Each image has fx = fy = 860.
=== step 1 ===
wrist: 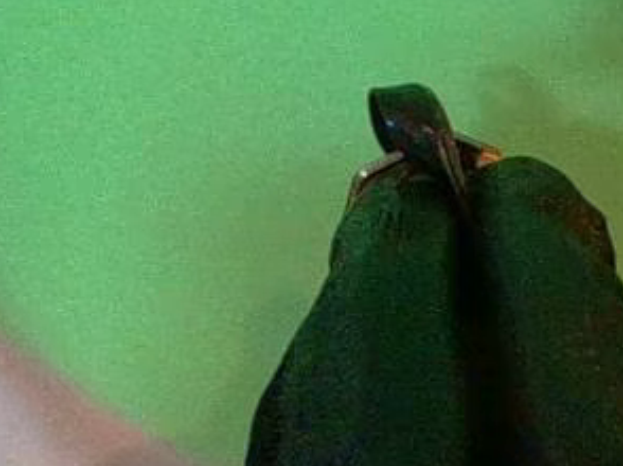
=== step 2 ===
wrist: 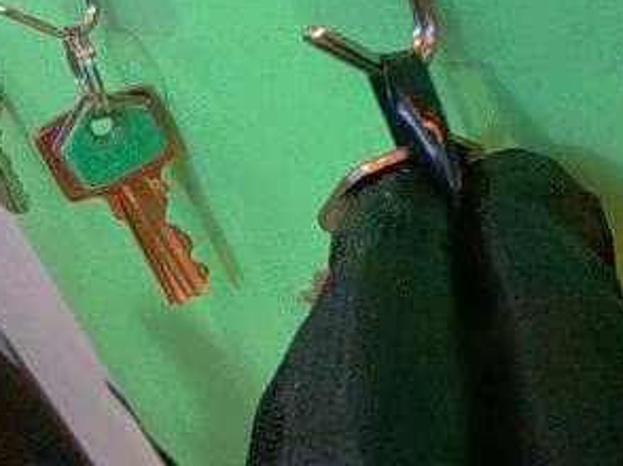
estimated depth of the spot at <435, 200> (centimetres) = 9.8
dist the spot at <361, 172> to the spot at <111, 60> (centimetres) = 9.4
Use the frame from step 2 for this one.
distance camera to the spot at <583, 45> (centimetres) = 8.5
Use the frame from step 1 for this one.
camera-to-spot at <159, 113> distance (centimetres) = 16.5
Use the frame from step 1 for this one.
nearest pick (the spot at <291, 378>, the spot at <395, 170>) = spot at <291, 378>
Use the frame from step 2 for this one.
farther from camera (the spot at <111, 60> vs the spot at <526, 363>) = spot at <111, 60>
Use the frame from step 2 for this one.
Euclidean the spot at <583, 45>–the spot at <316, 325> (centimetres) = 3.9
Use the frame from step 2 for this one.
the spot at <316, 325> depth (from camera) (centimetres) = 7.9
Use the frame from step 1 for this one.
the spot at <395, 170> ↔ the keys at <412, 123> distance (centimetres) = 0.6
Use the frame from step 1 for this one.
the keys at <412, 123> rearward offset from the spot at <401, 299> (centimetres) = 3.2
